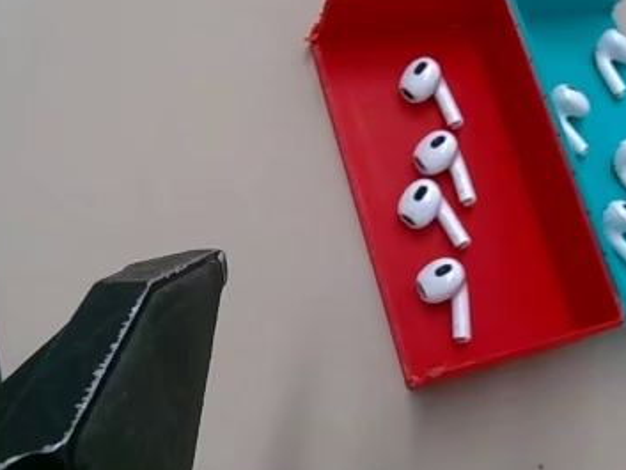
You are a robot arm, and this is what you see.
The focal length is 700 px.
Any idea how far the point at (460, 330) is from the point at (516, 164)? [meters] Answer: 0.078m.
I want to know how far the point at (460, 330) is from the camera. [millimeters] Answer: 246mm.
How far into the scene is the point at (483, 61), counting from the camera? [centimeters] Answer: 29.1cm.
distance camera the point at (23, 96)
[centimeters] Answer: 25.9cm.
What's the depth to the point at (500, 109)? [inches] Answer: 11.2in.
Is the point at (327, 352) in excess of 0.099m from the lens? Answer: Yes.
